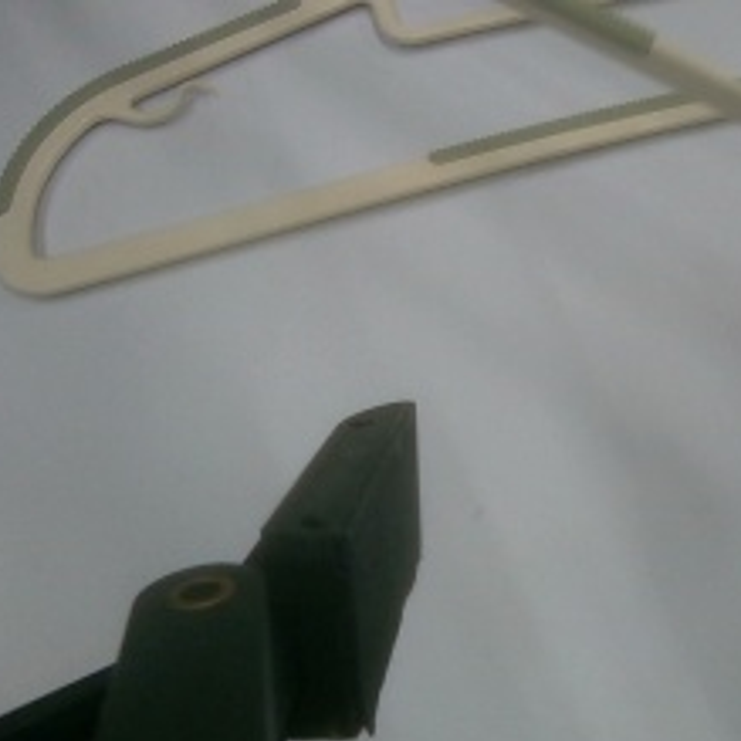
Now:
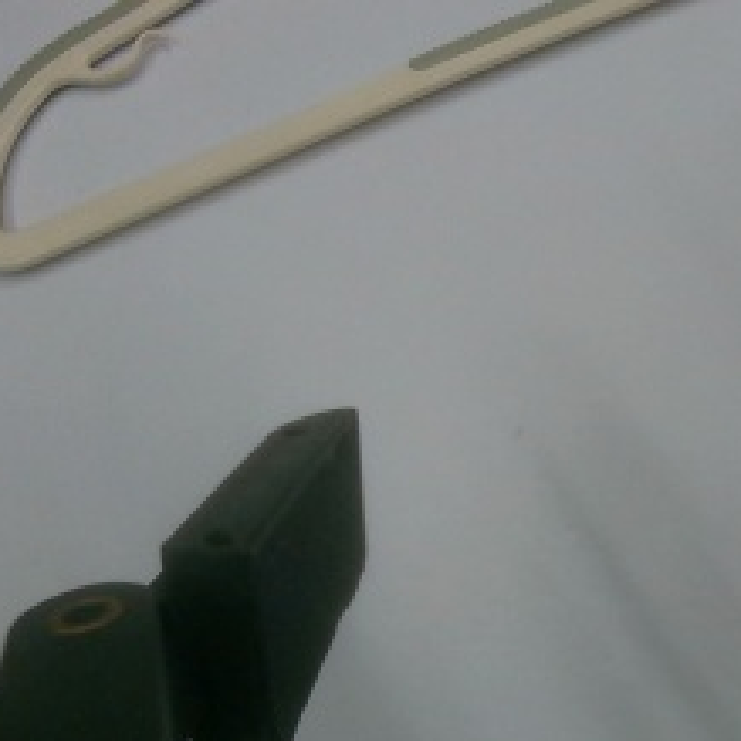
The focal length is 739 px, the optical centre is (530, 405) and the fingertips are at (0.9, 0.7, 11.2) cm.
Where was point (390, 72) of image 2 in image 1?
[411, 163]
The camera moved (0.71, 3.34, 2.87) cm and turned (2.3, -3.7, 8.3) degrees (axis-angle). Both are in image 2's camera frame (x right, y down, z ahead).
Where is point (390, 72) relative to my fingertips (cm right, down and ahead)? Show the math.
In image 1: (411, 163)
Lens distortion: small
Corrected for the turn = (411, 163) rotated by (-2.3, 3.7, -8.3) degrees = (430, 213)
Parallax in y = 213 - 72 = 141 px
Pixels from centre = 213 - 405 = -192 px
Depth = (focal length * move down - pixels from centre * move ahead) / parallax = (739 * 3.34 - (-192) * 2.87) / 141 = (2468.26 - (-551.04)) / 141 = 3019.3 / 141 = 21.4 cm
Right of the camera = (x - centre x) * depth / focal length = (390 - 530) * 21.4 / 739 = -4.1 cm
Down from the camera = (y - centre y) * depth / focal length = (72 - 405) * 21.4 / 739 = -9.6 cm
From the fingertips = (right, down, depth) - fingertips = (-4.1, -9.6, 21.4) - (0.9, 0.7, 11.2) = (-5.0, -10.3, 10.2) cm
Between the fingers? no
